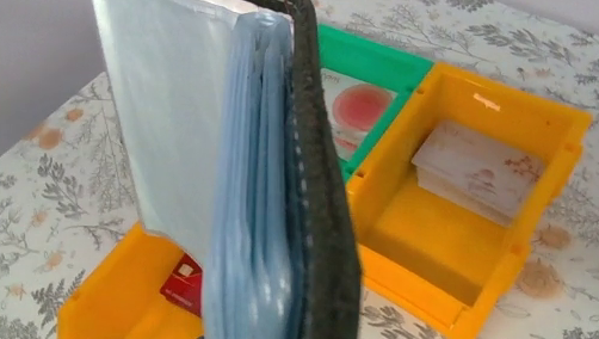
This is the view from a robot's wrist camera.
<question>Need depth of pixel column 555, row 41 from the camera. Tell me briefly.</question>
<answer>That's 0.520 m.</answer>
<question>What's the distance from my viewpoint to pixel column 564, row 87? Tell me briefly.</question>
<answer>It's about 0.487 m away.</answer>
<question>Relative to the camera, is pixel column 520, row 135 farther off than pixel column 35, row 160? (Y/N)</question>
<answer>N</answer>
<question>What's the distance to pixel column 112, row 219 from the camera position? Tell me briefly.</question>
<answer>The depth is 0.487 m.</answer>
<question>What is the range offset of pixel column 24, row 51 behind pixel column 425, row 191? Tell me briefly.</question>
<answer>by 0.125 m</answer>
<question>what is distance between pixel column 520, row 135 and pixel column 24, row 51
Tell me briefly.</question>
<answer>That's roughly 0.527 m.</answer>
